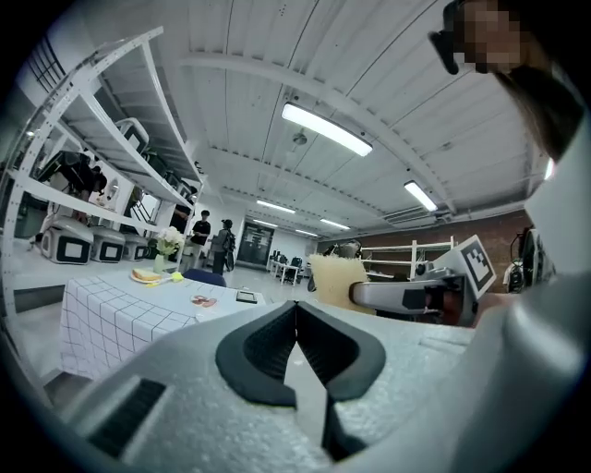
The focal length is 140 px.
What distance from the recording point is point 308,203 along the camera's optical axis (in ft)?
14.792

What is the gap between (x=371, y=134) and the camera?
1461 mm

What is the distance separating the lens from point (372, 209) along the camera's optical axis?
12.517 feet

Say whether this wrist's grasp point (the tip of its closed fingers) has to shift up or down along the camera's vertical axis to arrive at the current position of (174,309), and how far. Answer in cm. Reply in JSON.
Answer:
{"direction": "down", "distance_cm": 22.7}

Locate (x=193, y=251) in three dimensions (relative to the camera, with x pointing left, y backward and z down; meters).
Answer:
(2.912, -3.424, 0.535)

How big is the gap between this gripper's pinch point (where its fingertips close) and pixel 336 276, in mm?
53

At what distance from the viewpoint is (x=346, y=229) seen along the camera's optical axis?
5410mm

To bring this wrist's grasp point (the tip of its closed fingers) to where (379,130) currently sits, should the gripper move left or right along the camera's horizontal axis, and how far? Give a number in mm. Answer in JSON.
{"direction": "right", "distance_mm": 1091}

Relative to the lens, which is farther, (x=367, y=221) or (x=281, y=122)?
(x=367, y=221)

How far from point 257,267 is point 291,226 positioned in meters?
1.964

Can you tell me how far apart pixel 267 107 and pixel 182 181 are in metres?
1.562

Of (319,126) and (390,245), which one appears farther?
(390,245)

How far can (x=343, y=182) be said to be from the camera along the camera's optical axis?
305.5 cm

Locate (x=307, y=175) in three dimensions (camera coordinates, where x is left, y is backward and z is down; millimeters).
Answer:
(-278, -3119, -1335)

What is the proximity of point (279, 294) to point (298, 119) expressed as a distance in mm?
3869

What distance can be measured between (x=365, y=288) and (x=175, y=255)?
268.2 centimetres

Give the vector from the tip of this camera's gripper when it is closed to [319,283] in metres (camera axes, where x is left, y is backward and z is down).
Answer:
(-0.018, -0.035, 0.001)

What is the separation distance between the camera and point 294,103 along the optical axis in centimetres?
119.8

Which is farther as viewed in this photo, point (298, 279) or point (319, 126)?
point (298, 279)

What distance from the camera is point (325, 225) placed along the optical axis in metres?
5.327

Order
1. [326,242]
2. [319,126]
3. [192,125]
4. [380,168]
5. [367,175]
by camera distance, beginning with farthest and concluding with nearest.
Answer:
[326,242] → [367,175] → [380,168] → [192,125] → [319,126]

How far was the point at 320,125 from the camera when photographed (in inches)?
54.30

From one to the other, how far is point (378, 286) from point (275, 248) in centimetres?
500.5

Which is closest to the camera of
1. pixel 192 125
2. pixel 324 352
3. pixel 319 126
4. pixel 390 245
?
pixel 324 352

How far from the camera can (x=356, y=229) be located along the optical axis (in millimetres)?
5391

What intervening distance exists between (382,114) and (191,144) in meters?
3.093

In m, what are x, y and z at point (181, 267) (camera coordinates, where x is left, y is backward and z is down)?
(3.140, -3.137, 0.948)
